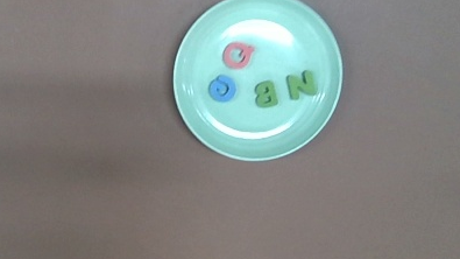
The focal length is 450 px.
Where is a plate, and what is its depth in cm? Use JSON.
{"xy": [259, 64], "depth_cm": 54.9}
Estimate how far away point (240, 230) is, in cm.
59.8
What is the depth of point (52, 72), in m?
0.564
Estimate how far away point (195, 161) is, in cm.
58.1
